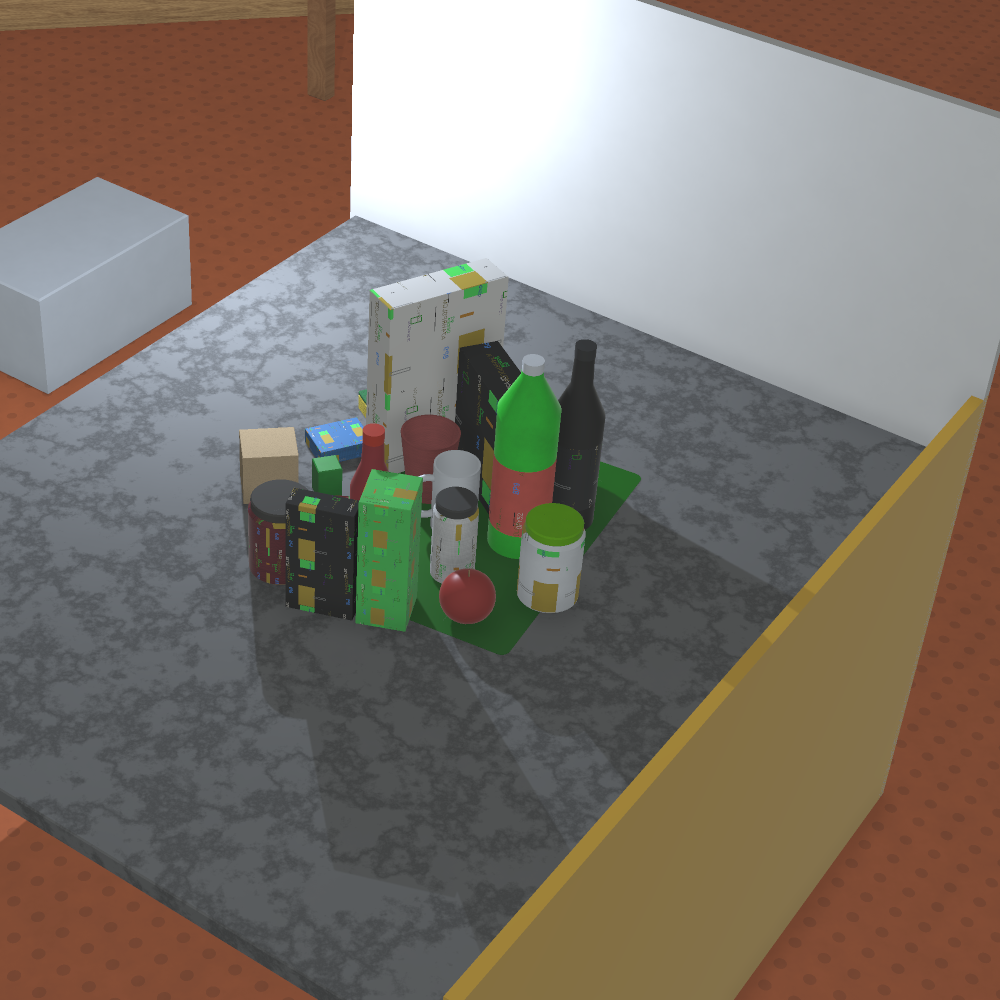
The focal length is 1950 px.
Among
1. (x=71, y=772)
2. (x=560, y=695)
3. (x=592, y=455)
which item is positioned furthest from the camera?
(x=592, y=455)

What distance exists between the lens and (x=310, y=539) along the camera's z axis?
8.478 ft

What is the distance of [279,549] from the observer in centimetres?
265.6

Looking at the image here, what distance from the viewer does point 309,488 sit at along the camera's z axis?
9.446 ft

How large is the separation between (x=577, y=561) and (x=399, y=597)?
0.812ft

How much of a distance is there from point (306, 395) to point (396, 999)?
46.04 inches

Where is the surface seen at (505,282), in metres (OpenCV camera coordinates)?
(0.008, -0.315, 2.823)

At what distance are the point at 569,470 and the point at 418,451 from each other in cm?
21.9

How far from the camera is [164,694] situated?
8.262 ft

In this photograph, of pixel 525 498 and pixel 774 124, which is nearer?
pixel 525 498

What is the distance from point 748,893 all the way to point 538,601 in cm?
60.5

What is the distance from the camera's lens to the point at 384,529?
2.541 metres

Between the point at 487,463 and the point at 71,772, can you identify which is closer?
the point at 71,772

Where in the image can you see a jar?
(551, 558)

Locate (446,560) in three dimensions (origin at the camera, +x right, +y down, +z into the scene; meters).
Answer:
(-0.074, 0.083, 2.690)

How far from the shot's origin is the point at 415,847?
7.677ft

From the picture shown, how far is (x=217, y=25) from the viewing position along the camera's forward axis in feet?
19.244

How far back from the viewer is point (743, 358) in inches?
125.32
